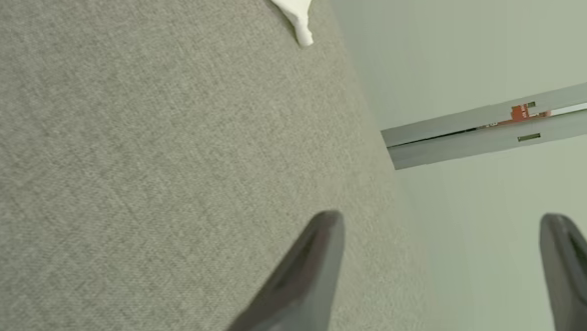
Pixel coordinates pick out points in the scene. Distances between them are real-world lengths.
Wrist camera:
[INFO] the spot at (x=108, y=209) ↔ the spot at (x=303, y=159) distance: 13.1 cm.
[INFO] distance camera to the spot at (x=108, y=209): 18.3 cm.
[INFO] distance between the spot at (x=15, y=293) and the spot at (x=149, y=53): 10.0 cm.
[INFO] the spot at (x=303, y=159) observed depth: 29.4 cm.
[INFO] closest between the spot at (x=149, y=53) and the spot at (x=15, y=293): The spot at (x=15, y=293).
